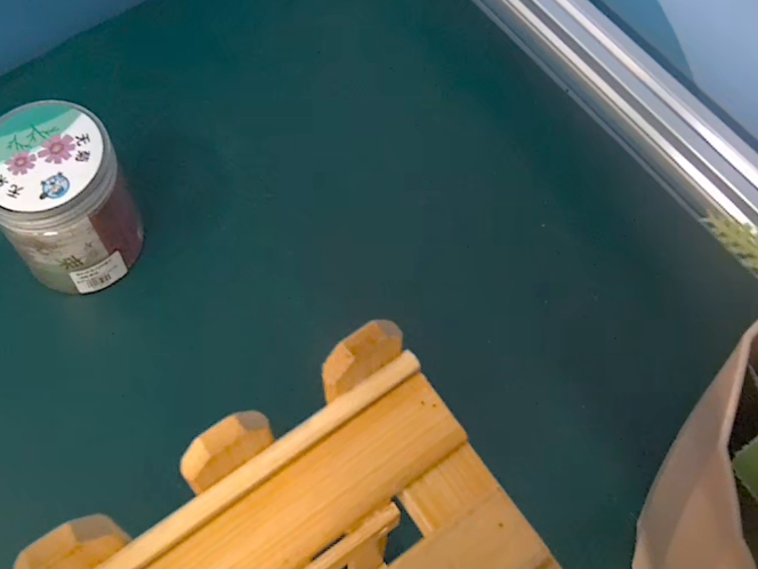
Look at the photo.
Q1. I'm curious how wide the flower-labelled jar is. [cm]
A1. 7.6

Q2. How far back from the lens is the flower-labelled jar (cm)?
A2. 45.5

